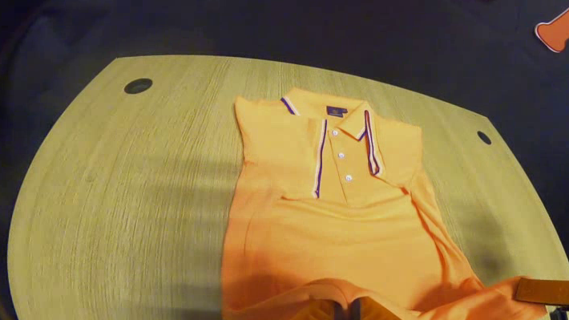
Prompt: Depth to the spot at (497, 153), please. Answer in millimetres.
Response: The distance between the lens and the spot at (497, 153) is 508 millimetres.

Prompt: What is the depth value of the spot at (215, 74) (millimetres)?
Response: The camera is separated from the spot at (215, 74) by 482 millimetres.

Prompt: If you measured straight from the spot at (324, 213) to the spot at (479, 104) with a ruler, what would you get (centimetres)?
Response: The real-world distance between the spot at (324, 213) and the spot at (479, 104) is approximately 67.9 centimetres.

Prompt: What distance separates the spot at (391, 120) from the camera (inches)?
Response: From the viewpoint of this photo, the spot at (391, 120) is 18.5 inches away.

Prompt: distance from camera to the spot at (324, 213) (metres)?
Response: From where the picture was taken, the spot at (324, 213) is about 0.297 metres away.

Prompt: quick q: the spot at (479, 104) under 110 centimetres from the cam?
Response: Yep.

